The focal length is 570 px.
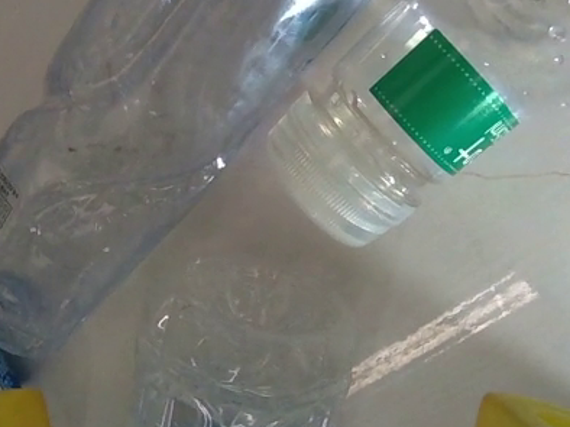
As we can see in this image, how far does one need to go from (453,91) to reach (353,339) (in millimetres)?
99

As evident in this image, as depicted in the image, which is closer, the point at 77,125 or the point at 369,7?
the point at 77,125

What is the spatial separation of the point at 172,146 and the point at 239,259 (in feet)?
0.21

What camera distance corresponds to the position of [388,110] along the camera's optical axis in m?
0.12

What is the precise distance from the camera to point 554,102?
0.12 metres

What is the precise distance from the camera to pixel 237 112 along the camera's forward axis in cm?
13.9

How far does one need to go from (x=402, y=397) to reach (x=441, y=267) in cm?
4.8

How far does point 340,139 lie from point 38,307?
0.332ft

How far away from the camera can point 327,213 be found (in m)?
0.13

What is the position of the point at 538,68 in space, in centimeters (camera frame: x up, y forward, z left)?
(2.8, 11.2, -4.9)

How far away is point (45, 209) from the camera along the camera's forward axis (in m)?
0.15

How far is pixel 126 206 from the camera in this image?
0.490ft

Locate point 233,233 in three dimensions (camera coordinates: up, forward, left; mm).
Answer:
(-7, 191, 17)

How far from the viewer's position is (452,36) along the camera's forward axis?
0.384 feet

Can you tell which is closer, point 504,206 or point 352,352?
point 504,206

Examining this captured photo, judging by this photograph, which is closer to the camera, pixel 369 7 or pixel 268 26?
pixel 268 26

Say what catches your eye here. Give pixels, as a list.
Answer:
- ribbed bottle [230, 392]
- green-band bottle [431, 87]
- tall clear bottle [172, 103]

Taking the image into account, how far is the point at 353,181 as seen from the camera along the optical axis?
12.9 cm
